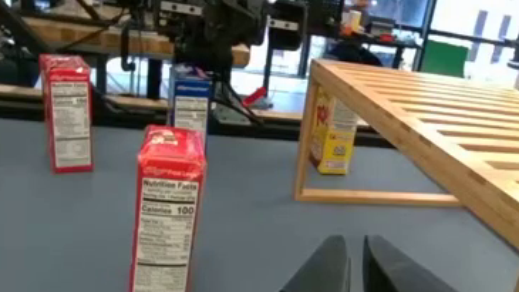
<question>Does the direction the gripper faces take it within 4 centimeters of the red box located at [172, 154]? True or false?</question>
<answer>false</answer>
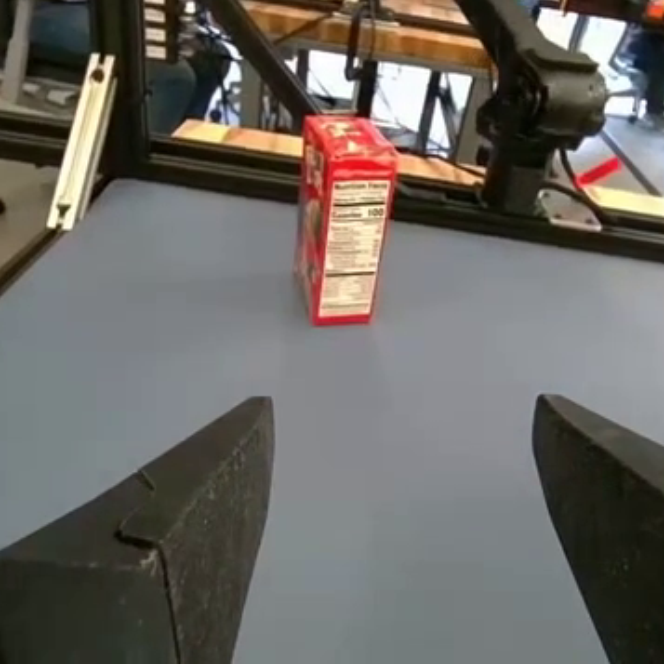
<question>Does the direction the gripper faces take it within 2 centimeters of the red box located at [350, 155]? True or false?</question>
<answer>false</answer>
